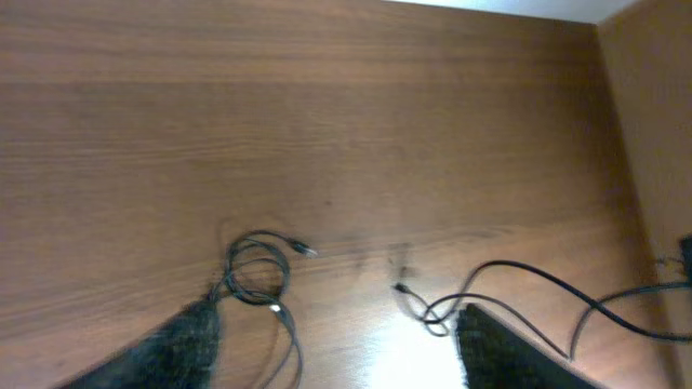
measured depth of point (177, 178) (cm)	43.2
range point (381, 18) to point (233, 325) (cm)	51.6
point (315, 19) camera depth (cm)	53.5
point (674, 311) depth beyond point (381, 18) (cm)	13.5
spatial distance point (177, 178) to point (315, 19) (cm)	31.3
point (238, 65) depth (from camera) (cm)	48.1
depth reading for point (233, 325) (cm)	43.0
